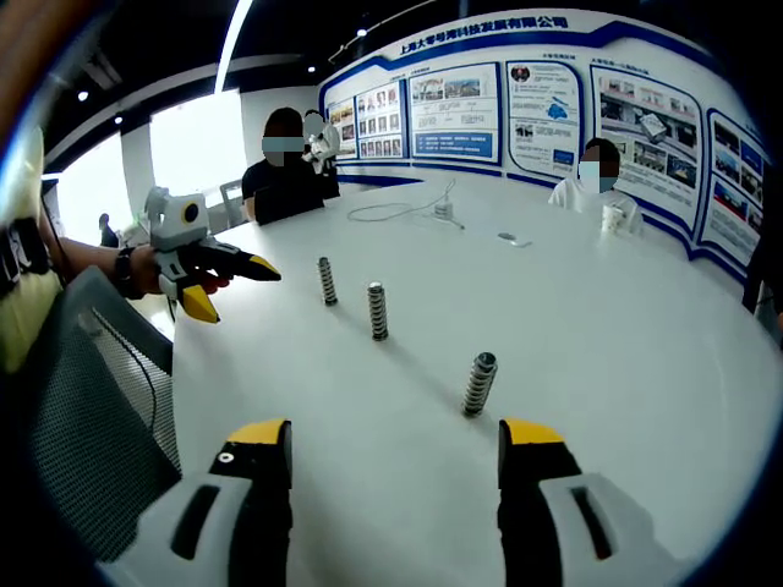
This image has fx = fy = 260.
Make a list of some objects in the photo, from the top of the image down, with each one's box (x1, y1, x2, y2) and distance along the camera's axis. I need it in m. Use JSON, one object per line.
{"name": "grey mesh chair", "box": [220, 180, 248, 227], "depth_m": 1.183}
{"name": "white power strip", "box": [434, 201, 454, 221], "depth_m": 0.561}
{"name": "metal spring", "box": [318, 257, 338, 306], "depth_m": 0.299}
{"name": "metal spring", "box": [367, 282, 388, 341], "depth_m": 0.219}
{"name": "metal spring", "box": [462, 352, 498, 416], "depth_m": 0.145}

